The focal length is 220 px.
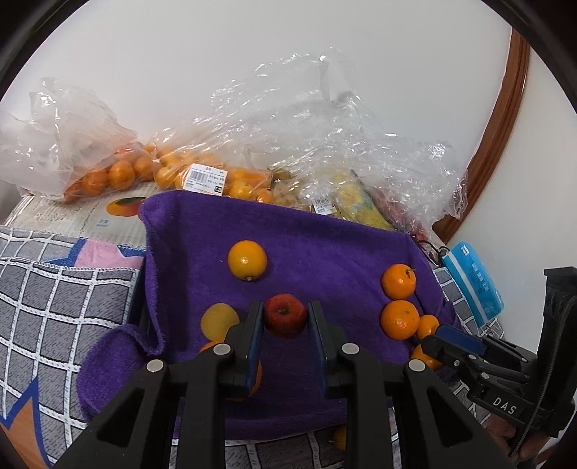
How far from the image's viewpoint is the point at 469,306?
0.898 ft

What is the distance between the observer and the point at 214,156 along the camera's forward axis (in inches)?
10.06

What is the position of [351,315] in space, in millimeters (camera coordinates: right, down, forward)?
(65, 63, 204)

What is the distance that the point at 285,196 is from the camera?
0.916 feet

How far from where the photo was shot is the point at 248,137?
0.854 ft

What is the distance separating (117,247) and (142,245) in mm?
27

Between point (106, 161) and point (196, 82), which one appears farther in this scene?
point (196, 82)

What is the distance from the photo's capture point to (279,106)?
25.0 centimetres

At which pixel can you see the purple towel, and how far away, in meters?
(325, 238), 0.264 meters

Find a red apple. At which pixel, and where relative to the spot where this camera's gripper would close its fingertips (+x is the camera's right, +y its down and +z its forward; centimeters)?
(285, 315), offset (0.0, -0.3, -2.3)

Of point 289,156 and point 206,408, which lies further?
point 289,156

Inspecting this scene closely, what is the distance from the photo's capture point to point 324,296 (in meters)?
0.210

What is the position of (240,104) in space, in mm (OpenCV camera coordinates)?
(-55, -182, 231)

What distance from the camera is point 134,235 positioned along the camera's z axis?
18.8cm

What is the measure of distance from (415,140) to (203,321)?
31.3cm

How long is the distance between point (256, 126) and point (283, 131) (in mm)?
39

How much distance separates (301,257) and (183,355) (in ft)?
0.511

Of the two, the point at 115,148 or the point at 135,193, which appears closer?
the point at 115,148

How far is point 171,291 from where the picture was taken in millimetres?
150
